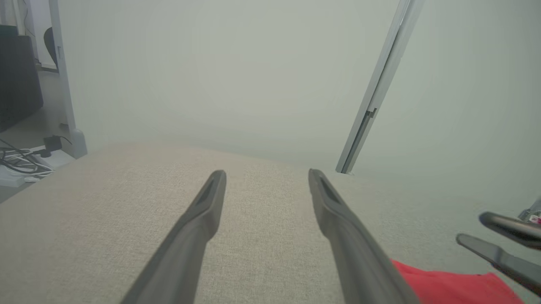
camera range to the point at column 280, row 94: 70 cm
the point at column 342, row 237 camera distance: 7 cm
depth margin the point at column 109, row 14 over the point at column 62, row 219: 34 cm
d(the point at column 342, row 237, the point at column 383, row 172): 90 cm
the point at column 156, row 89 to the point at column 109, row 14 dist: 24 cm
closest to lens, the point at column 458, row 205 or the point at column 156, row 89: the point at column 458, row 205
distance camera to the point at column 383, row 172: 85 cm
